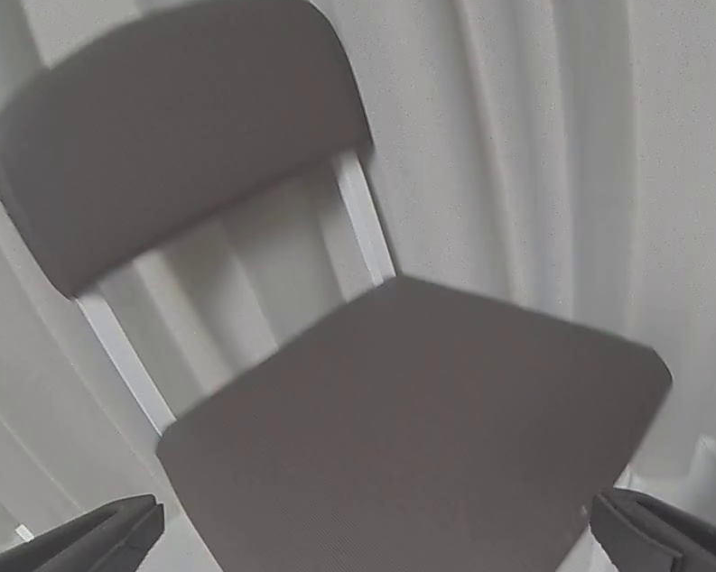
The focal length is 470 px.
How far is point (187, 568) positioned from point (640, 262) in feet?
2.956

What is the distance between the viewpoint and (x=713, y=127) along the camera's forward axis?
395 mm

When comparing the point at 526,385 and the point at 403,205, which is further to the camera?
the point at 403,205

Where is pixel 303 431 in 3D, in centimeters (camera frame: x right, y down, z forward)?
(-4.8, 12.9, 40.6)

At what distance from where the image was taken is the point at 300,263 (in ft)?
2.012

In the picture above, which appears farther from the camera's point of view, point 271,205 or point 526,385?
point 271,205

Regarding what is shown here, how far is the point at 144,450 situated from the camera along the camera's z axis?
628mm

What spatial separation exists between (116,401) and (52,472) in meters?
0.248

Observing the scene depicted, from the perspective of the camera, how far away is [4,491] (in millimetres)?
722

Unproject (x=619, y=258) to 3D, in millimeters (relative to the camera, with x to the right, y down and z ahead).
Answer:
(309, -31, 508)

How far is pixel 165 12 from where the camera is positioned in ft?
1.283

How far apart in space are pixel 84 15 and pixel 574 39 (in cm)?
47.6

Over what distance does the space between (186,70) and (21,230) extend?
207 millimetres

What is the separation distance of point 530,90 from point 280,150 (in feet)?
0.846

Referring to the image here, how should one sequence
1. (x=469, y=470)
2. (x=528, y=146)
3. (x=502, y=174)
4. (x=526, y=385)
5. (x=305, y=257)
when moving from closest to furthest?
(x=469, y=470) → (x=526, y=385) → (x=528, y=146) → (x=502, y=174) → (x=305, y=257)

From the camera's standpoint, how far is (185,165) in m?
0.420

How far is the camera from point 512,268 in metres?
0.542

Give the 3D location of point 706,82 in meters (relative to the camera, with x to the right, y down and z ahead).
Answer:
(0.350, -0.203, 0.377)

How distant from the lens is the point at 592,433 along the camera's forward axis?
323 millimetres

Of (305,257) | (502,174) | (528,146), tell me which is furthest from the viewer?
(305,257)

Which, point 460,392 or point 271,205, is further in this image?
point 271,205

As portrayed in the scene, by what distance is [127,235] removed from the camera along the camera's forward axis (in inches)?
15.69

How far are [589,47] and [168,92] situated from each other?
38.3 centimetres
